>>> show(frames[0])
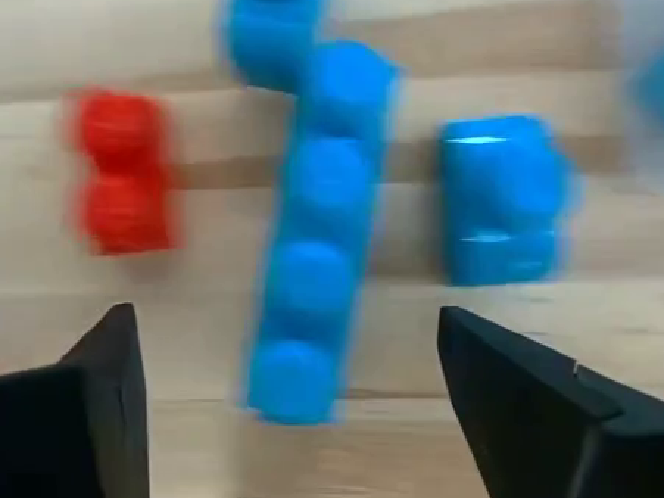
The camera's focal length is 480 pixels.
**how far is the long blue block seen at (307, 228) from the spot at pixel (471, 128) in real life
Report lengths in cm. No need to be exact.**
7

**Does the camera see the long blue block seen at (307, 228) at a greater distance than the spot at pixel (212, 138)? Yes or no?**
No.

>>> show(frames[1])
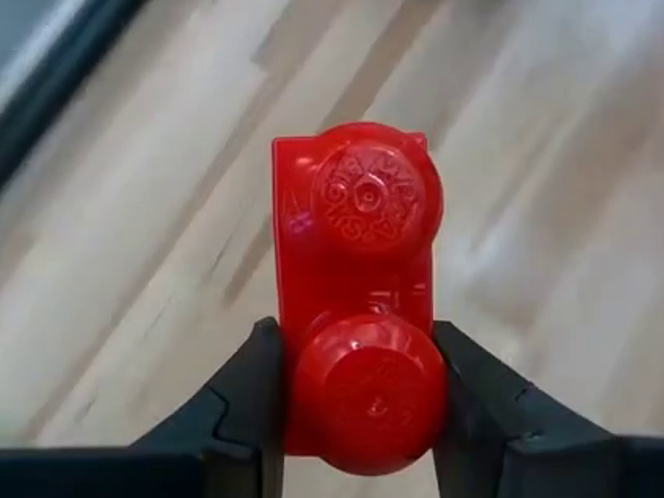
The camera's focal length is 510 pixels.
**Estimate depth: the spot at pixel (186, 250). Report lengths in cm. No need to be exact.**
26

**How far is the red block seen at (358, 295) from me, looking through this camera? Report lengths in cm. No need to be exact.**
9

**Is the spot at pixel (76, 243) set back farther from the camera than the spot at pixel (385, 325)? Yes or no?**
Yes.

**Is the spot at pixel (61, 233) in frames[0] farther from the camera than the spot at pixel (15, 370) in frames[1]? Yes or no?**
No.

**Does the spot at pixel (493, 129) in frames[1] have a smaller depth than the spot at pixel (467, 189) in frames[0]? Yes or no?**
No.

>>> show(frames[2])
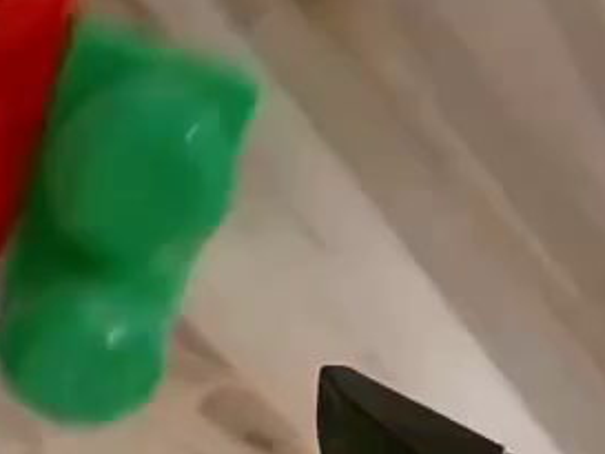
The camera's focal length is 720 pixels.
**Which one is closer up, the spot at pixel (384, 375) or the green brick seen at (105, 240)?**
green brick seen at (105, 240)

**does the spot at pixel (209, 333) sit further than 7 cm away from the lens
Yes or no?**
Yes.

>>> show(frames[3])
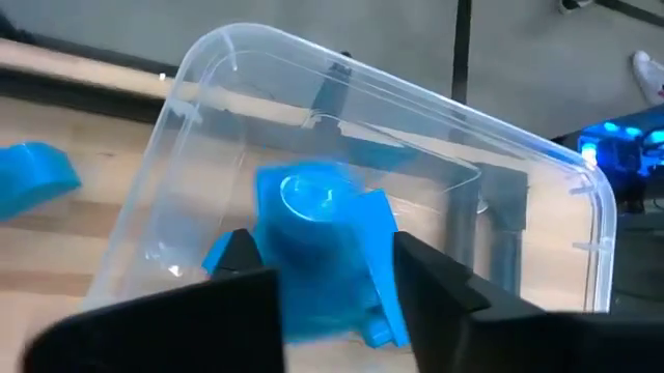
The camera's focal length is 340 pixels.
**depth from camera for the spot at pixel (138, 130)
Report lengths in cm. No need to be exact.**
28

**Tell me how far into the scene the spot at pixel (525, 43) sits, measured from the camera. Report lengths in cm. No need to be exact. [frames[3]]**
159

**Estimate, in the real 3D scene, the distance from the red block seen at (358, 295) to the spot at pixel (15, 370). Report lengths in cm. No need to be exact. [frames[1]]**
24

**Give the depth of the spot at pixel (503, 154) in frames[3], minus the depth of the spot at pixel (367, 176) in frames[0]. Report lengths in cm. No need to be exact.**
10

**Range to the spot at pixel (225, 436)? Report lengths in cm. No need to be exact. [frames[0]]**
20

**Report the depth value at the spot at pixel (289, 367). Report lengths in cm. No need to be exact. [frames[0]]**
14

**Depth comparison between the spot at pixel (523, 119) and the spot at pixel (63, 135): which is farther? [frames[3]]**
spot at pixel (523, 119)

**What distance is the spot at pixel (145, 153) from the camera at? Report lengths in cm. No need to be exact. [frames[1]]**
27

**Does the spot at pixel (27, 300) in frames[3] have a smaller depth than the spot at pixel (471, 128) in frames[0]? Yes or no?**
No.

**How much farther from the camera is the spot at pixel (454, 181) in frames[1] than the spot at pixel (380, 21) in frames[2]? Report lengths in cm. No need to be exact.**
14

